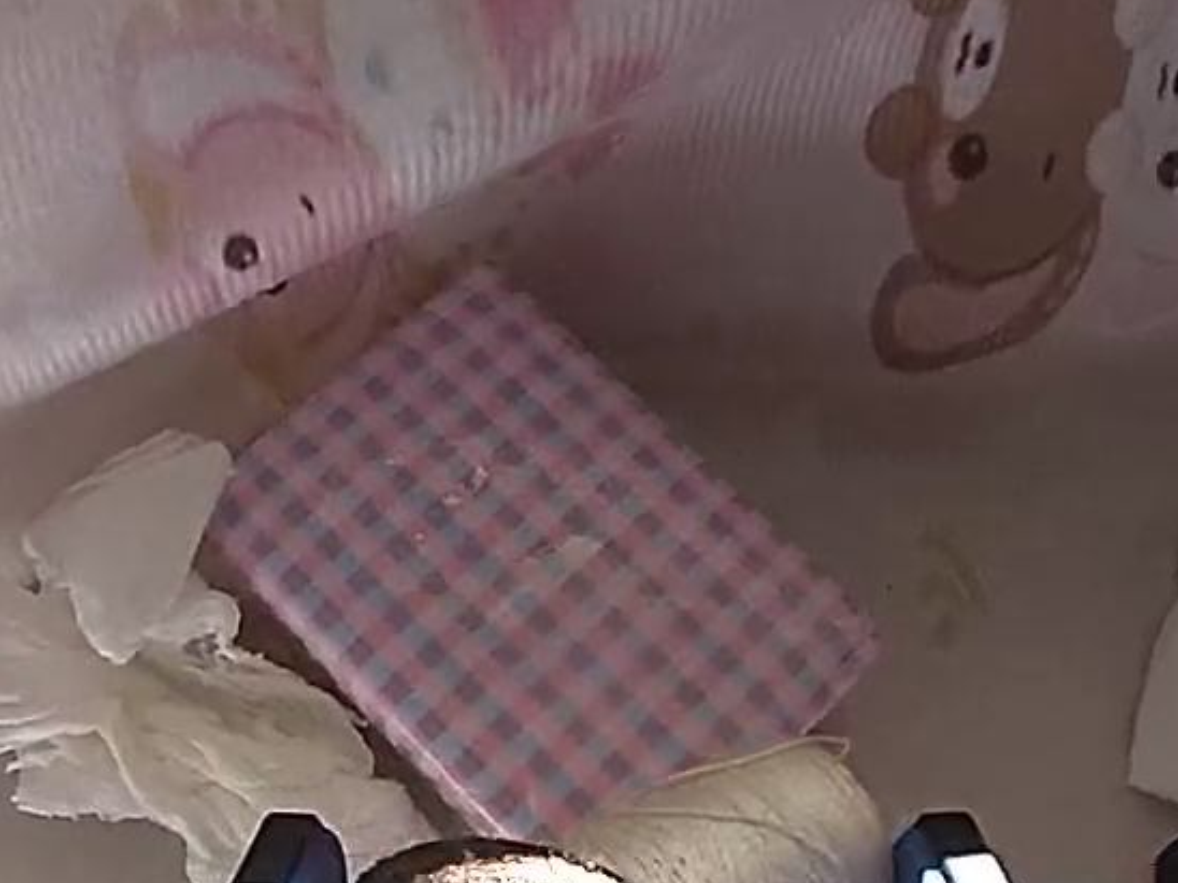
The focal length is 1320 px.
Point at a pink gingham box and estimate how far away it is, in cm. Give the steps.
Pixel: (529, 551)
Opposite edges: (385, 736), (678, 443)
Size in pixels = √((678 − 385)² + (736 − 443)²) = 414 px
True size ≈ 5.1 cm
Distance from the camera = focal length × true size ÷ size in pixels = 1320 × 5.1 ÷ 414 = 16.3 cm
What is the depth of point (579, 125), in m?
0.14
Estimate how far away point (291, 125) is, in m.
0.13
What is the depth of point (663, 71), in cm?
14.3
